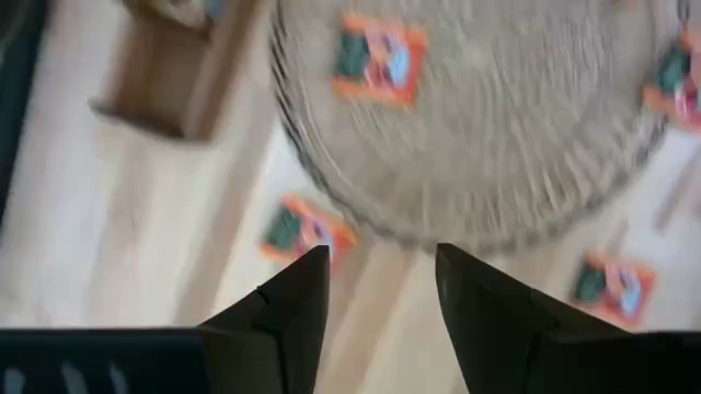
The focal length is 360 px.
Input: The red packet at (307, 229) on the left side of the tool? Write 1 for yes and 0 for no.
Output: 1
Input: What advance is still needed to bring the fingertips level with the red packet at (307, 229)? In cm, please. Answer in a sentence.
Output: Only counting the approach direction, the red packet at (307, 229) is forward of the fingertip plane by 22.1 cm.
